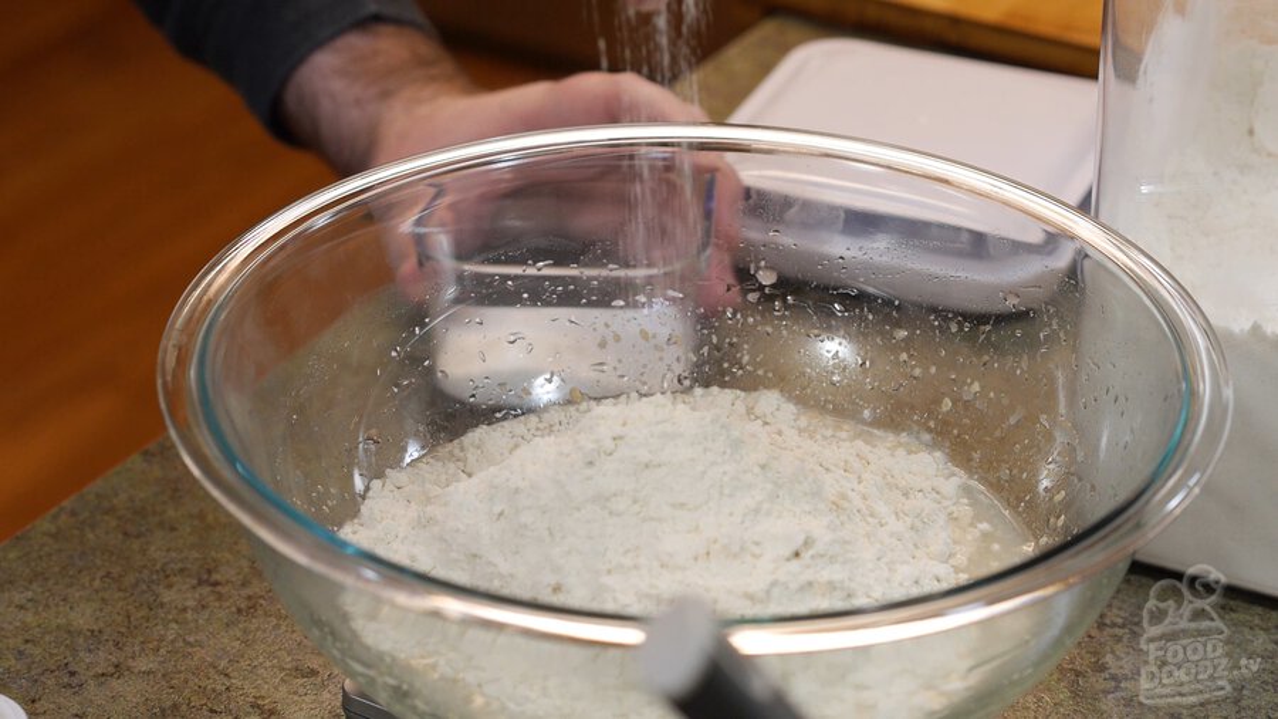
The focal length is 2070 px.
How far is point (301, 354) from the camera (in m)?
0.598
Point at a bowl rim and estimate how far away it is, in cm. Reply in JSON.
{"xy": [746, 635], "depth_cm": 47.8}
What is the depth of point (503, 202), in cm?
62.9
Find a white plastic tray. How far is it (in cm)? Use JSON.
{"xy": [939, 110], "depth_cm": 82.8}
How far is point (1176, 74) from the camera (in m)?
0.599
